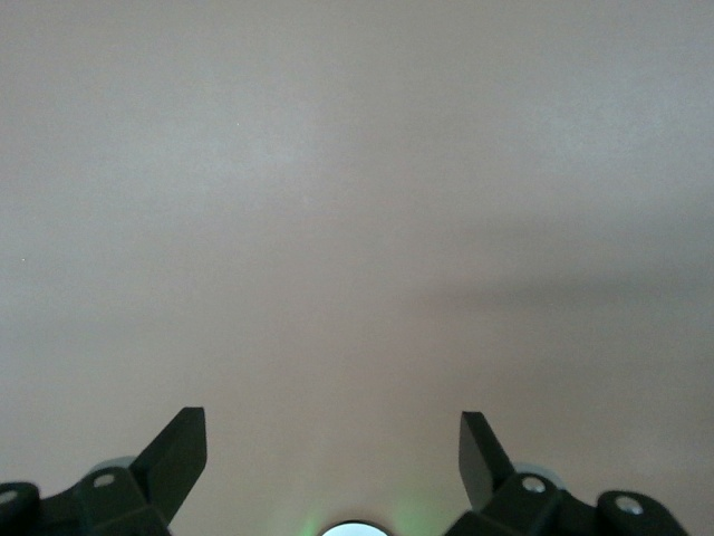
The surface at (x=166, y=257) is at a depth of 62.4 centimeters.
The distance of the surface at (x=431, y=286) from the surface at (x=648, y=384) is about 35.4 centimeters.
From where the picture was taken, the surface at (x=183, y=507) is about 69.8 centimeters away.
